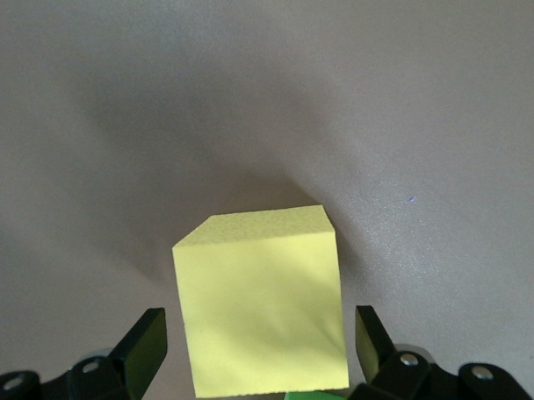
[request] In its own camera frame, must the tool tip rise or drop to point straight at the yellow block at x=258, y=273?
[reply] Up.
[request] distance from camera to the yellow block?
[reply] 122 millimetres.
